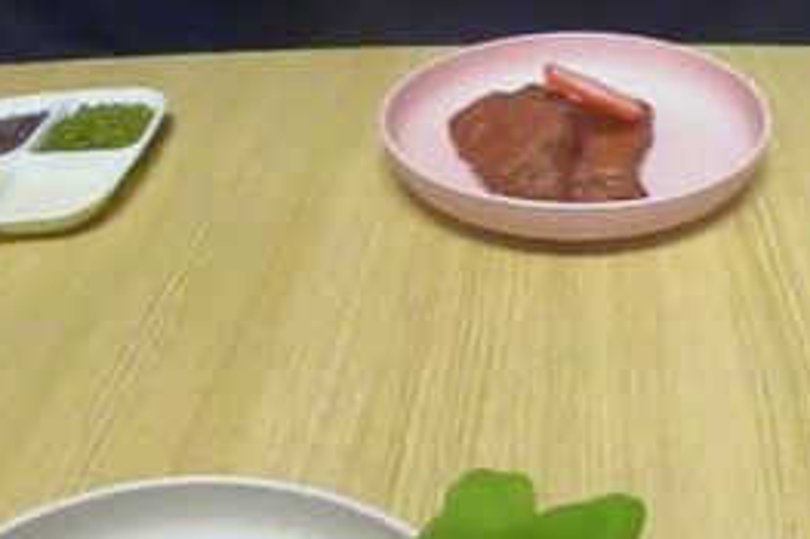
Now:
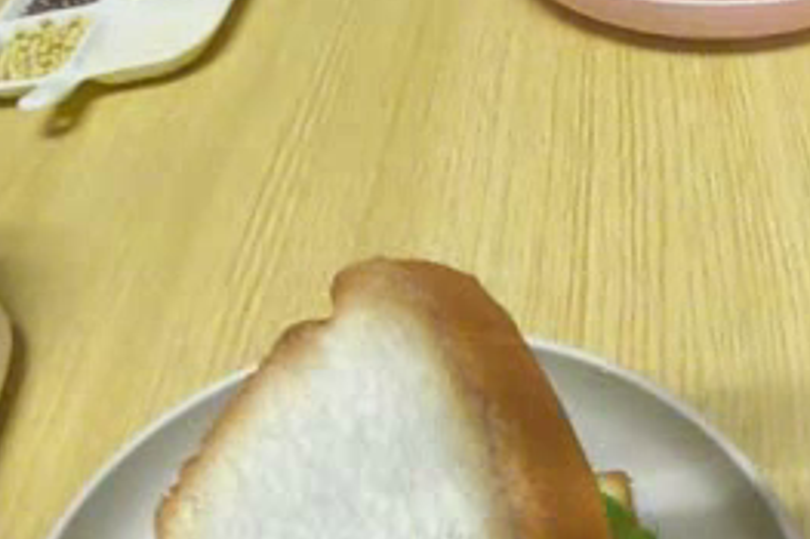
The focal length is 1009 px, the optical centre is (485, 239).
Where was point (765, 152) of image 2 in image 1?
[589, 346]
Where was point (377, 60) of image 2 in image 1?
[249, 233]
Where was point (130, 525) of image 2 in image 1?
out of view
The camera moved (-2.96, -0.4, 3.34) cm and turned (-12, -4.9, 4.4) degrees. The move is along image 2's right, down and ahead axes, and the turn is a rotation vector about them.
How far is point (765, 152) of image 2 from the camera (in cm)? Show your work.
Same point in image 1: (589, 346)
Lens distortion: too large to triangulate
Estimated depth ≈ 37.5 cm
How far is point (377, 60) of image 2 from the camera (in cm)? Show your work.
Same point in image 1: (249, 233)
Lens distortion: too large to triangulate
Estimated depth ≈ 46.3 cm
